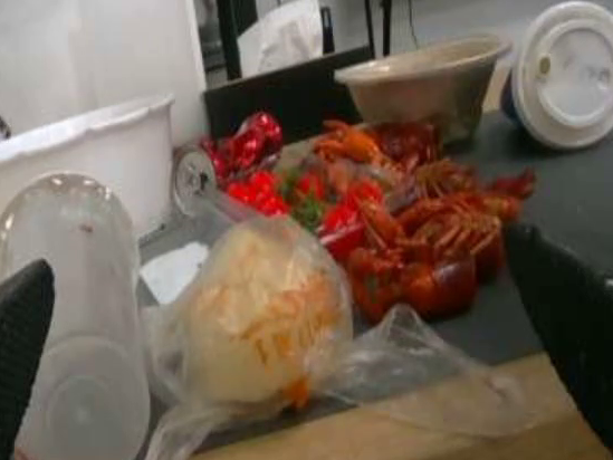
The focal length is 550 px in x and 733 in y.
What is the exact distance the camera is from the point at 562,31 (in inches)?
17.79

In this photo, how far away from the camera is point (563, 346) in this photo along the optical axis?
107 mm

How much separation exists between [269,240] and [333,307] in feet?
0.13

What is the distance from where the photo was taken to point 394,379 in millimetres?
240

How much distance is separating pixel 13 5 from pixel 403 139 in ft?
1.92

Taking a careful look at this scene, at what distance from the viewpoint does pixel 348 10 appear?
284.5 cm

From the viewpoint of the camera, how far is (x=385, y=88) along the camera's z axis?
538mm

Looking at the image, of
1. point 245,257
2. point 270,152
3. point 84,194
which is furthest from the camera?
point 270,152

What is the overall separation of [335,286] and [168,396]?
3.18 inches

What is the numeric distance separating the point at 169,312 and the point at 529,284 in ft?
0.54

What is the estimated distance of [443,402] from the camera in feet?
0.75

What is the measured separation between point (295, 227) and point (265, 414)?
0.216 feet

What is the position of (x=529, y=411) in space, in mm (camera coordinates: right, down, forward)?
(84, 52, 221)

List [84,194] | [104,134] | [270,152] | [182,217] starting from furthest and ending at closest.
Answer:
[270,152] > [182,217] > [104,134] > [84,194]

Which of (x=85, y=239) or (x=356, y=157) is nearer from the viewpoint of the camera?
(x=85, y=239)

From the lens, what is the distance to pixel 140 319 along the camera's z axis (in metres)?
0.25

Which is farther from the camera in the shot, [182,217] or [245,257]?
[182,217]

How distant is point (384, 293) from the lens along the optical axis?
0.29m

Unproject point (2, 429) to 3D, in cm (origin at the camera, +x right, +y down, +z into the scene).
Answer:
(-5.3, 2.6, 8.9)

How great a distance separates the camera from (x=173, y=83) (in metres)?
0.76

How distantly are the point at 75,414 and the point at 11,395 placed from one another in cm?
12.4

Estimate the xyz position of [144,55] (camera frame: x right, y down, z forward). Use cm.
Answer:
(-22.5, -18.3, 73.9)

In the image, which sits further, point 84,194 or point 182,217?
point 182,217
